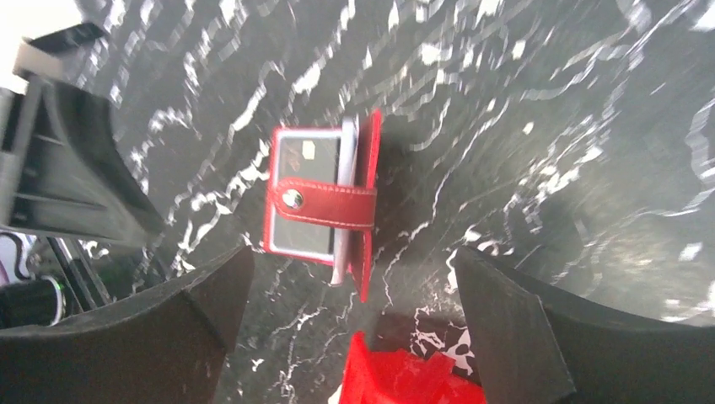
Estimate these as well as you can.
Seen from the camera, point (594,153) lies at a depth of 20.3 centimetres.
Looking through the camera, point (382,163) is about 26.4 centimetres away.
Looking through the camera, point (536,371) is about 8.4 centimetres away.
From the lens, point (271,86) is about 31.2 centimetres away.
In this photo, of point (458,44) and point (596,63), the more distant one is point (458,44).
Point (323,363) lies at roughly 28.6 centimetres from the camera.
Taking depth into account, point (382,163) and point (271,86) are 12.6 centimetres apart.
